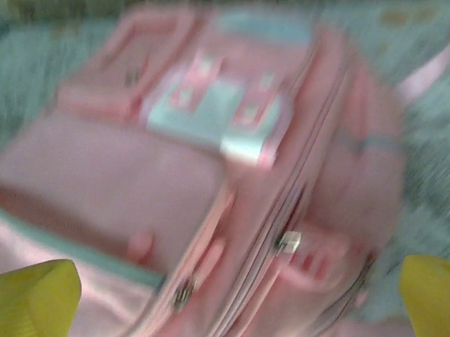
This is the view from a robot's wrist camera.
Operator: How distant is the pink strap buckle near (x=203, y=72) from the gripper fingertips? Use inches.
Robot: About 8.4 in.
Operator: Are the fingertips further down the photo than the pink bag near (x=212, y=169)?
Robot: Yes.
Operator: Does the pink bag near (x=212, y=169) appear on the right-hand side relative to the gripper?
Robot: No.
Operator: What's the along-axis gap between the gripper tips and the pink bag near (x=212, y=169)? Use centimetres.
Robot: About 12.6 cm.
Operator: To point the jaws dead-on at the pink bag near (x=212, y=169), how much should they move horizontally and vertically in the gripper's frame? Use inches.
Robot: Left by 0.6 in; down by 1.3 in.
